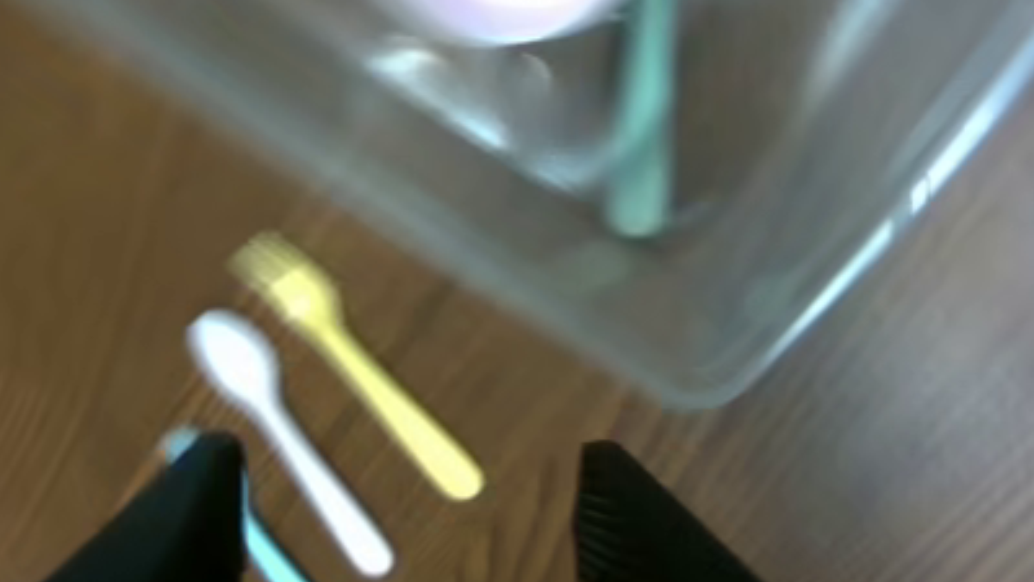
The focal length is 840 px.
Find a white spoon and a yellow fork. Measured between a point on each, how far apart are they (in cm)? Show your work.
White spoon: pixel (226, 342), depth ≈ 41.2 cm
Yellow fork: pixel (272, 265), depth ≈ 40.1 cm
Gap in the image plane ≈ 4.7 cm
Depth gap = 41.2 - 40.1 = 1.1 cm
Total distance = √(gap in the image plane² + depth gap²) = √(4.7² + 1.1²) = 4.8 cm
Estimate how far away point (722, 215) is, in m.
0.346
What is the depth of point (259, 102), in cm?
38.4
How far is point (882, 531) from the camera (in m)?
0.362
